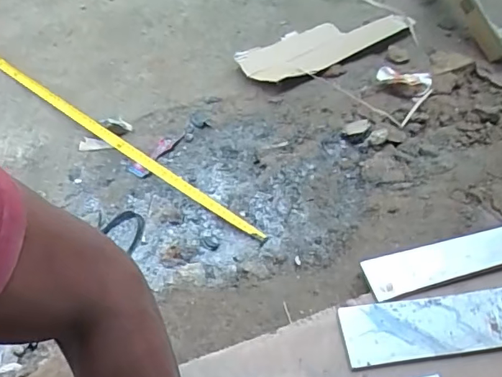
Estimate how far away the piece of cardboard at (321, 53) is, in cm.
95.9
